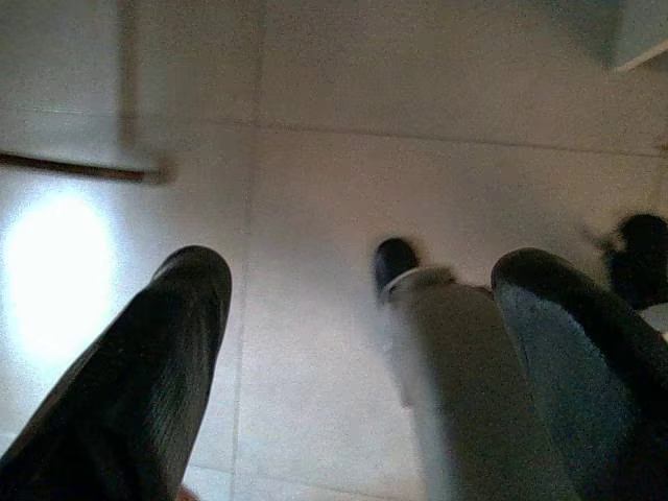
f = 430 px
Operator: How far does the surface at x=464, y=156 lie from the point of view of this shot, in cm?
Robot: 59.8 cm
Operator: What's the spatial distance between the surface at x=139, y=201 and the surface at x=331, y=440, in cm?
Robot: 49.2 cm
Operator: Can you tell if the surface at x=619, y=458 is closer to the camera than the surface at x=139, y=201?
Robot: Yes
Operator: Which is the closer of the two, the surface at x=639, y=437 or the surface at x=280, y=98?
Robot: The surface at x=639, y=437
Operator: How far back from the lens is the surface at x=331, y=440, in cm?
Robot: 68.1 cm
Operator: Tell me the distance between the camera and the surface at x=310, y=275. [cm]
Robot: 65.1 cm
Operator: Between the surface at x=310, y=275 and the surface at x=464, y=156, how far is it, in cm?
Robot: 28.2 cm
